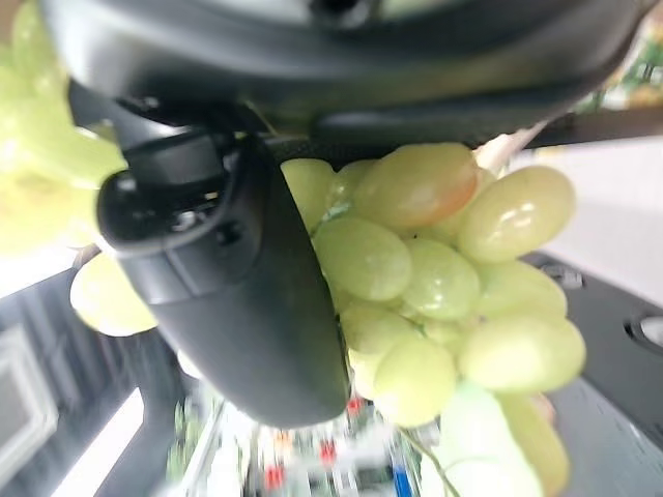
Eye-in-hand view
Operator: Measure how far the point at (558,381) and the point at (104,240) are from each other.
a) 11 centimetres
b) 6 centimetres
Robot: a
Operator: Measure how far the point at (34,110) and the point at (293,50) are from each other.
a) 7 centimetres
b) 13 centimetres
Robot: a
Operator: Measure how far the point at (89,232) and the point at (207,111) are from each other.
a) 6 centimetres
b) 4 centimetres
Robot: a
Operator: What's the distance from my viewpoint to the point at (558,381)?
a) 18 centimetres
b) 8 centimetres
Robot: b
